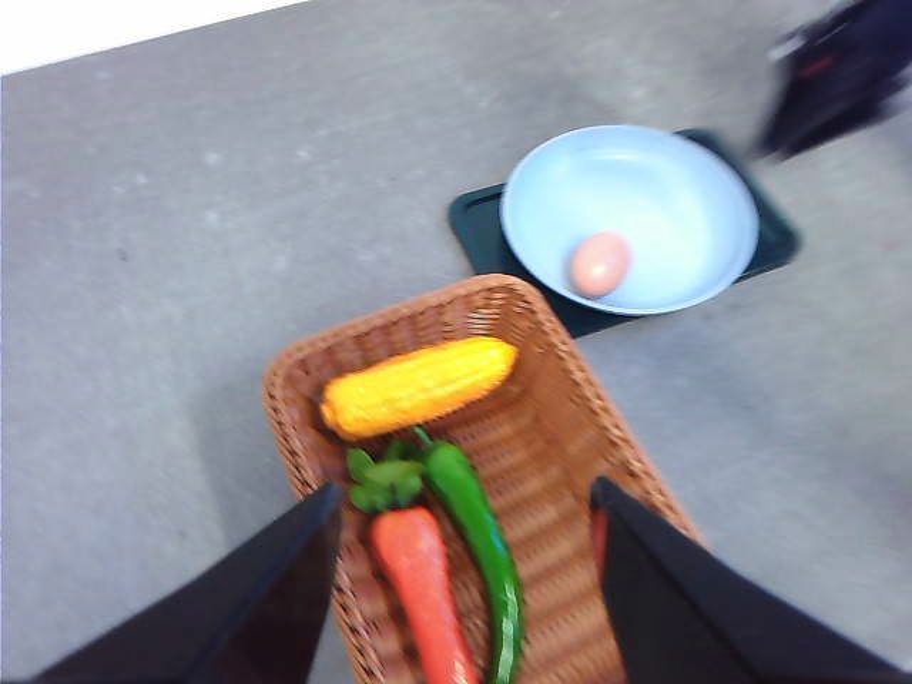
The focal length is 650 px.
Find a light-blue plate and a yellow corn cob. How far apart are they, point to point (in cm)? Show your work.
Light-blue plate: pixel (634, 181), depth ≈ 59.0 cm
Yellow corn cob: pixel (413, 388), depth ≈ 42.1 cm
Gap across the image ≈ 25.6 cm
Depth gap = 59.0 − 42.1 = 16.9 cm
Straight-line distance = √(gap across the image² + depth gap²) = √(25.6² + 16.9²) = 30.7 cm
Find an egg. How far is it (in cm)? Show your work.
Pixel: (600, 264)
Opposite edges: (580, 244), (618, 282)
Size in the image = √((618 − 580)² + (282 − 244)²) = 54 px
Physical size ≈ 4.4 cm
Depth = focal length × physical size ÷ size in the image = 650 × 4.4 ÷ 54 = 53.0 cm
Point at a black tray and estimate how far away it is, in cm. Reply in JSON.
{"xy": [473, 213], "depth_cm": 57.4}
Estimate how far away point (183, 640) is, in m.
0.074
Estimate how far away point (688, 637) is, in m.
0.082
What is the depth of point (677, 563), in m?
0.092
